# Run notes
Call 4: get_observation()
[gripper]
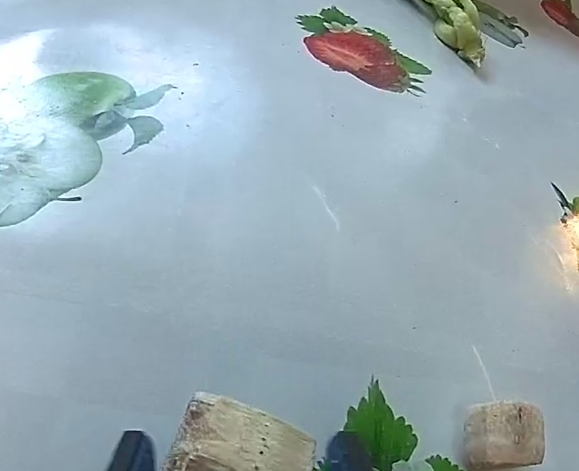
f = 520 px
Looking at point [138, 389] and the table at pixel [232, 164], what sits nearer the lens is point [138, 389].
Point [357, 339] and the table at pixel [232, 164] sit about 8 cm from each other.
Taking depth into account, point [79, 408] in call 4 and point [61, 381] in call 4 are 1 cm apart.
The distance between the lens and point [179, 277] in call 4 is 15 cm.
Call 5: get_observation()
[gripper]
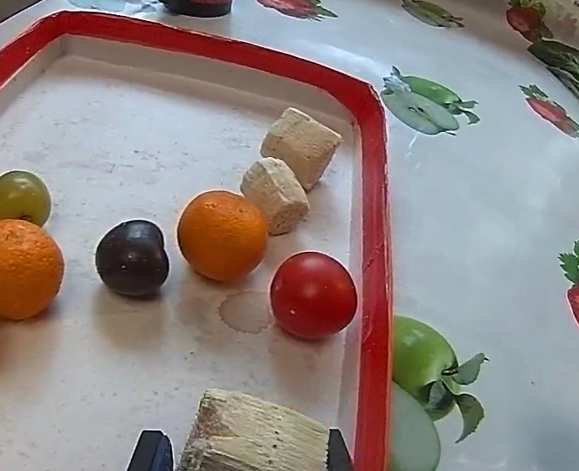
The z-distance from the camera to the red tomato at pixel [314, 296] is 18 cm.
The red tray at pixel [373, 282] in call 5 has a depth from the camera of 20 cm.
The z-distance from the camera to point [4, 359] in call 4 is 12 cm.
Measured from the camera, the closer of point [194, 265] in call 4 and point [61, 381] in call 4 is point [61, 381] in call 4.
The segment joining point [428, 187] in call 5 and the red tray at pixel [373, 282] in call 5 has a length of 12 cm.
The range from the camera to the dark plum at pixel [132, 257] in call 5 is 17 cm.
